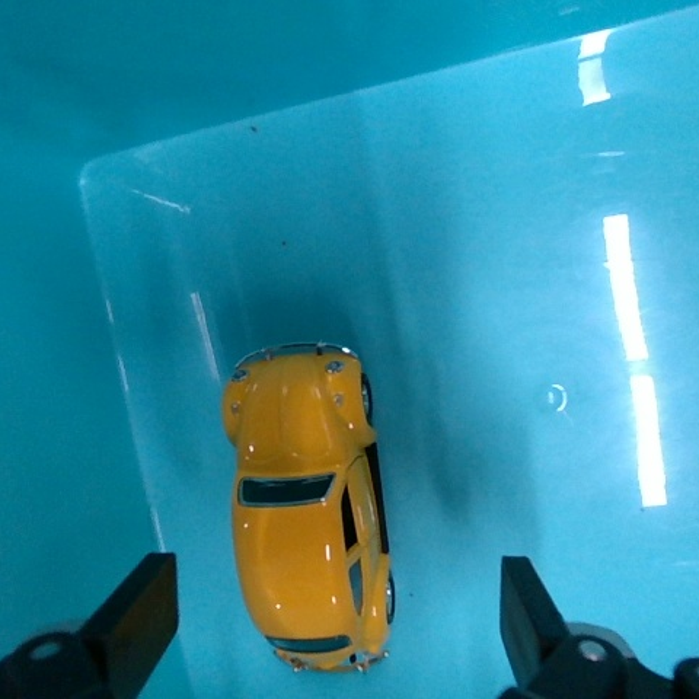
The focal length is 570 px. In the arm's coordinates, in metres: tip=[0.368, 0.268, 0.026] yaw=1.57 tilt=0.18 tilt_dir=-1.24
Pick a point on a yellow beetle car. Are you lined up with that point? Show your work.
Yellow beetle car: at (307, 498)
Going straight down, the gripper lands at: (340, 569)
Error right in the image ≈ -0.004 m
Error up in the image ≈ 0.028 m
Image right, in the arm's axes = (cos(yaw), sin(yaw)) = (cos(1.57), sin(1.57)) = (0.001, 1.000)
Image up, in the arm's axes = (-sin(yaw), cos(yaw)) = (-1.000, 0.001)
Move = error right × image right + error up × image up = -0.004 × (0.001, 1.000) + 0.028 × (-1.000, 0.001) = (-0.028, -0.004) m
Target = tip + move = (0.368, 0.268) + (-0.028, -0.004) = (0.340, 0.264) m
Distance to move = √((-0.028)² + (-0.004)²) = 0.028 m
Lined up (within 0.02 m)? 0.028 ≥ 0.02, so no
